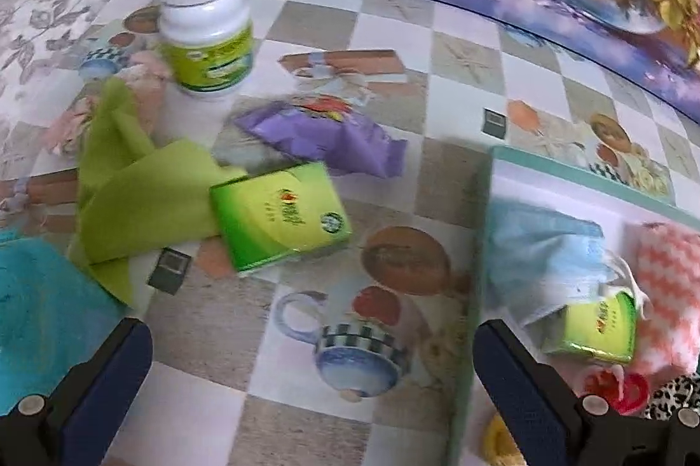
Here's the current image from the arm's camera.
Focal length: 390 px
With respect to the green cloth near (144, 198), what is the relative position of the green tissue pack near (288, 213) along the camera's left/right, up/down and forward/back axes?
A. left: 7 cm / down: 1 cm / forward: 1 cm
B. right: 7 cm / down: 1 cm / forward: 1 cm
-> B.
if the fingers only open to 20 cm, is the green tissue pack near (288, 213) narrow enough for them?
A. Yes
B. No
-> A.
